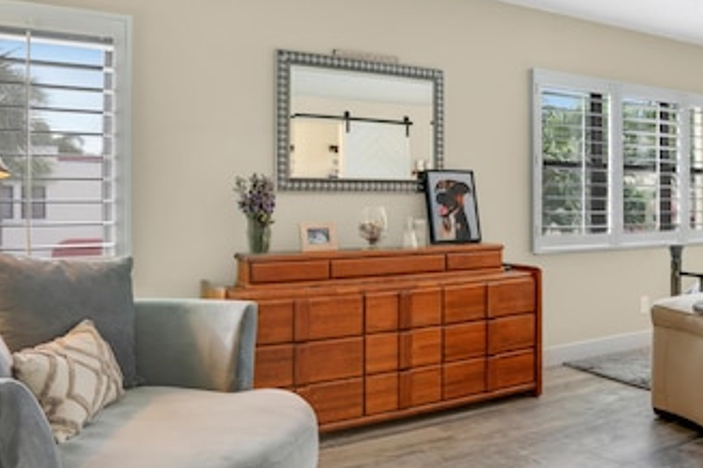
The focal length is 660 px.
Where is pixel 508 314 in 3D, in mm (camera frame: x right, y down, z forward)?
(928, 467, 3794)

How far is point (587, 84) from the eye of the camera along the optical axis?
15.1 feet

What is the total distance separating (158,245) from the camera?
3.41m

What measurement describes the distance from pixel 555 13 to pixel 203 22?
2.49m

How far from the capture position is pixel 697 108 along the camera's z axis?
5.22 metres

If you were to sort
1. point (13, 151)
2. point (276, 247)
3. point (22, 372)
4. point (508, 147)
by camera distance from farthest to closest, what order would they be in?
point (508, 147) > point (276, 247) > point (13, 151) > point (22, 372)

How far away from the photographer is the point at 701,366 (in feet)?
10.2

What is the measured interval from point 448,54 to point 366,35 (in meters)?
0.59

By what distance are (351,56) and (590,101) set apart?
197 centimetres

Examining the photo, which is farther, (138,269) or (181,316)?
(138,269)

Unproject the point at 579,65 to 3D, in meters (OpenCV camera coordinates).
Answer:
(1.68, -1.24, 4.62)

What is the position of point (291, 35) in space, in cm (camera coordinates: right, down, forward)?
(-32, -111, 366)

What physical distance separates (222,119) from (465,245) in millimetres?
1560

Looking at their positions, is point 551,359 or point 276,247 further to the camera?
point 551,359

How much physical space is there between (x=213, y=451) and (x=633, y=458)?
1.98m

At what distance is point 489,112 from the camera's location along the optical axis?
428 cm

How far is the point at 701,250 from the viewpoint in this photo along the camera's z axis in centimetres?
533

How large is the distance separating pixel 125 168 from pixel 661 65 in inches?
162

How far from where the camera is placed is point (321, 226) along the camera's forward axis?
3700mm

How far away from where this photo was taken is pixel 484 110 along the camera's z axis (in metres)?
4.27

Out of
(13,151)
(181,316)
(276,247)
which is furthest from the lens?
(276,247)

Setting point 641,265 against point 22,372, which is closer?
point 22,372

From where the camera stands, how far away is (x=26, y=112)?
3124 millimetres
